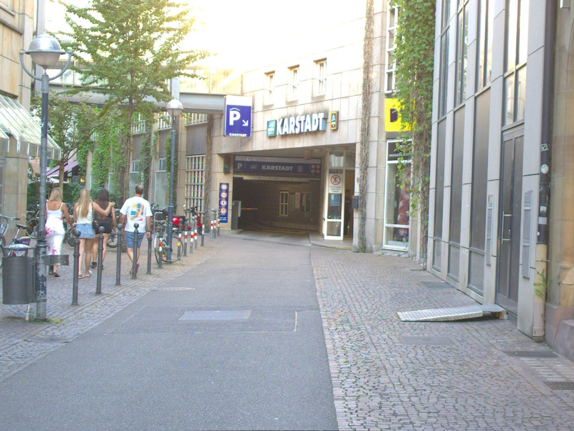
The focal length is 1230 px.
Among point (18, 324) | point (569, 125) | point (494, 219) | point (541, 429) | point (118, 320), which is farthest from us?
point (494, 219)

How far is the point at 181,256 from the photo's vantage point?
29825mm

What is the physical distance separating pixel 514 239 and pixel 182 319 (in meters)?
4.29

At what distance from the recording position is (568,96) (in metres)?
13.1

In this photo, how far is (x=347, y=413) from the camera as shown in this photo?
873 cm

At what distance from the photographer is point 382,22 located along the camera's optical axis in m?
36.1

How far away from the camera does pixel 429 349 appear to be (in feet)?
40.8

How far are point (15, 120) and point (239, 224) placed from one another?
2427 centimetres

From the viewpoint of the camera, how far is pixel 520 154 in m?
15.7

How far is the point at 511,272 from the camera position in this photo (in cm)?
1610

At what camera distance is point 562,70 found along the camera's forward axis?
13.1 m

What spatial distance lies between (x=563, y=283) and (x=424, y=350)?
175 cm

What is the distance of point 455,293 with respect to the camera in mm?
19674

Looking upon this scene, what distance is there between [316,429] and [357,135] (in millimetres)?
29870

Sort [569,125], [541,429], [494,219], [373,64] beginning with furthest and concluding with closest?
[373,64] → [494,219] → [569,125] → [541,429]

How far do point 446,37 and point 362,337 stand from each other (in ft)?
47.0

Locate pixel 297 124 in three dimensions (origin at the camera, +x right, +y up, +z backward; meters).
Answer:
(0.37, 3.12, -42.17)

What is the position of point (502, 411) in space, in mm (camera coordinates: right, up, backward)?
(1547, -1395, -8826)

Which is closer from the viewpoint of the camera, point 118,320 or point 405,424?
point 405,424

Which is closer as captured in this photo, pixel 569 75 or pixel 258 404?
pixel 258 404

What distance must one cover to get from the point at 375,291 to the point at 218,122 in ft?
103

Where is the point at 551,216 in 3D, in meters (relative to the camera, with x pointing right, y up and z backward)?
(2.83, -0.01, -13.17)

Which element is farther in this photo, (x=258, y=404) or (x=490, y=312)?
(x=490, y=312)
